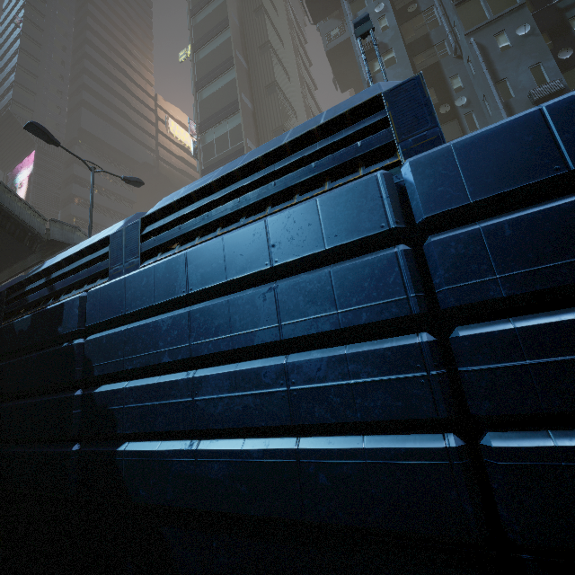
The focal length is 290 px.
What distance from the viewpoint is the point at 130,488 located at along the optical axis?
13.8ft

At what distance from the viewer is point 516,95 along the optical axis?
15320 mm

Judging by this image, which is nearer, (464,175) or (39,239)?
(464,175)

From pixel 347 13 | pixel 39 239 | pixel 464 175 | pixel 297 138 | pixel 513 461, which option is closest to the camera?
pixel 513 461

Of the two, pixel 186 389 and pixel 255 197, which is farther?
pixel 255 197

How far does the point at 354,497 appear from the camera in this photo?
2.81 metres

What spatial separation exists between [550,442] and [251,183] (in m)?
4.71

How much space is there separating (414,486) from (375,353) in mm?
1199

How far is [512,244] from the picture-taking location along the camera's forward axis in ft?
8.41

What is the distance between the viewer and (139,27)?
55750mm

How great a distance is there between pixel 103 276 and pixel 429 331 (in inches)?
264

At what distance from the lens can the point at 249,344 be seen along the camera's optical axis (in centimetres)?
368

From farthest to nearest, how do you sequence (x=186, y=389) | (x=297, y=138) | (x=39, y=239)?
(x=39, y=239), (x=297, y=138), (x=186, y=389)

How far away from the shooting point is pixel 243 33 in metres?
34.8

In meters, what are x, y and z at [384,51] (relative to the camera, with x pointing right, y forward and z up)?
(6.59, 19.44, 15.94)

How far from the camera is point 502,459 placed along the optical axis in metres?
2.35

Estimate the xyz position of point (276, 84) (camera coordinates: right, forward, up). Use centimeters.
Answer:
(-124, 3175, 2247)

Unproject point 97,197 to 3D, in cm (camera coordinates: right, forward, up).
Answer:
(-2646, 4003, 1257)

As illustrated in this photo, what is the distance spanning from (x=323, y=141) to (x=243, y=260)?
214 centimetres

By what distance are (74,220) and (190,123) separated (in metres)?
38.7

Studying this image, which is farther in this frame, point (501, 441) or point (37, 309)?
point (37, 309)

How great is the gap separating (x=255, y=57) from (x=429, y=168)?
131 ft

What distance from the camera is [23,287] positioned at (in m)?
8.35
